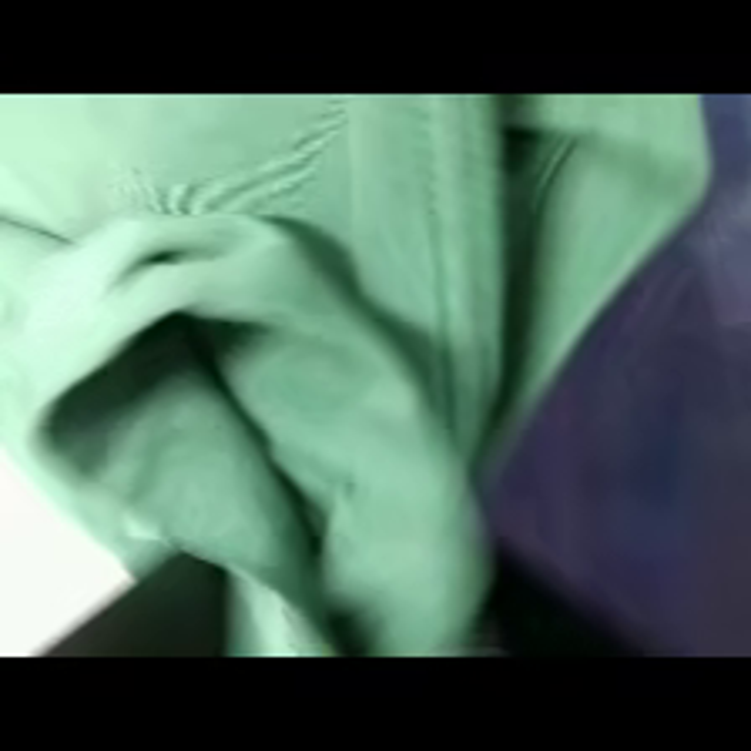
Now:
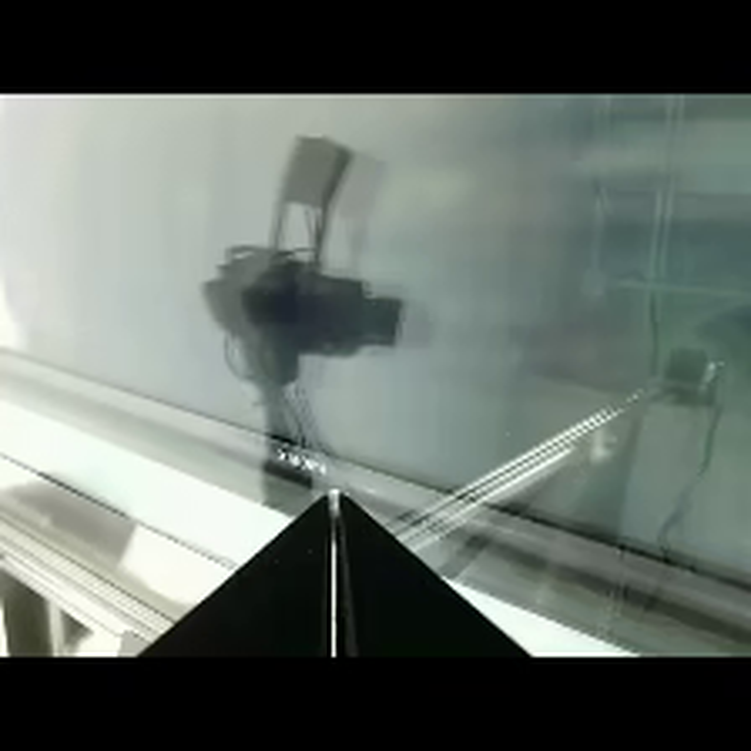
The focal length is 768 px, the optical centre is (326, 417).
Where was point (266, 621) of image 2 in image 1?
on the gripper
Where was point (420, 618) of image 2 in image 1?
on the gripper
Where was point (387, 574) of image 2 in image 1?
on the gripper
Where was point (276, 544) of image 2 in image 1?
on the gripper
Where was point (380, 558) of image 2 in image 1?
on the gripper
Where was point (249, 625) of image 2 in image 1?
on the gripper
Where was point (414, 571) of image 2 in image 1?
on the gripper
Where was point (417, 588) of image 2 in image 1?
on the gripper
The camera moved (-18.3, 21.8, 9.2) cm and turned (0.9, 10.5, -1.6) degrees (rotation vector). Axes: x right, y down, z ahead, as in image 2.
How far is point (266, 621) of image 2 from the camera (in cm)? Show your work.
Same point in image 1: it moves with the camera, so can't triangulate
Estimated depth ≈ 10.8 cm
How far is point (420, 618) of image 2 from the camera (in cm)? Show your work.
Same point in image 1: it moves with the camera, so can't triangulate
Estimated depth ≈ 11.0 cm
